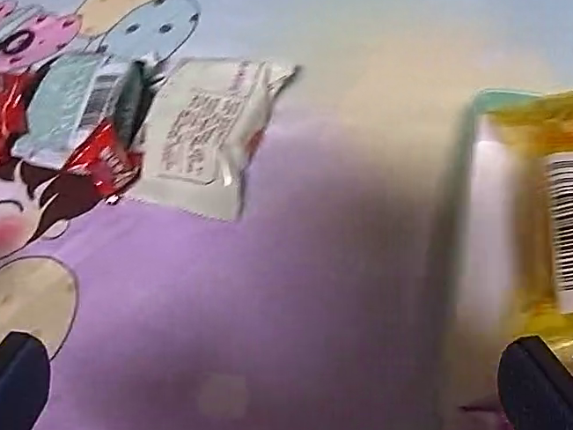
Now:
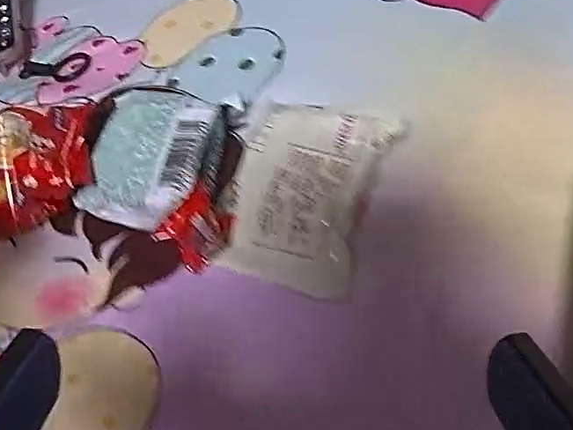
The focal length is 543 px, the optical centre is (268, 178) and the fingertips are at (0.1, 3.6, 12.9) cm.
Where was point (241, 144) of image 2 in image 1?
[153, 94]
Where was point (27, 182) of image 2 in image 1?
out of view
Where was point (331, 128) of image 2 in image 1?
[229, 73]
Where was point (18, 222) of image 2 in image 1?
out of view
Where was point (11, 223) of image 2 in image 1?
out of view
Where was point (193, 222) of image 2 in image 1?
[104, 157]
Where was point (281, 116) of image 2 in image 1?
[187, 67]
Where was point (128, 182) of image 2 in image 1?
[55, 129]
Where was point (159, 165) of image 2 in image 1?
[80, 112]
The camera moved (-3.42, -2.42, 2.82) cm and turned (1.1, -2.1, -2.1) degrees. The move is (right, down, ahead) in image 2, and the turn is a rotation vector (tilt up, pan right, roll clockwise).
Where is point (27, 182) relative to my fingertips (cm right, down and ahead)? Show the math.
Match in image 1: out of view, so can't triangulate
Estimated depth ≈ 21.6 cm
Right of the camera ≈ -10.3 cm
Down from the camera ≈ 0.2 cm
From the fingertips = (right, down, depth) - fingertips = (-10.3, 0.2, 21.6) - (0.1, 3.6, 12.9) = (-10.4, -3.4, 8.7) cm
Between the fingers? no
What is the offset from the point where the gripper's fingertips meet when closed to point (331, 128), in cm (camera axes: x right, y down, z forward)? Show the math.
Match in image 1: (229, 73)
Lens distortion: small
Corrected for the turn = (229, 73) rotated by (-1.1, 2.1, 2.1) degrees = (253, 83)
Shift in x = 253 - 331 = -78 px
Pixels from centre = 253 - 268 = -15 px
Depth = (focal length · move right - pixels from centre · move ahead) / shift = (543 · (-3.42) - (-15) · 2.82) / (-78) = (-1857.06 - (-42.3)) / (-78) = -1814.76 / (-78) = 23.3 cm
Right of the camera = (x - centre x) · depth / focal length = (331 - 268) · 23.3 / 543 = 2.7 cm
Down from the camera = (y - centre y) · depth / focal length = (128 - 178) · 23.3 / 543 = -2.1 cm
From the fingertips = (right, down, depth) - fingertips = (2.7, -2.1, 23.3) - (0.1, 3.6, 12.9) = (2.6, -5.7, 10.4) cm
Between the fingers? no
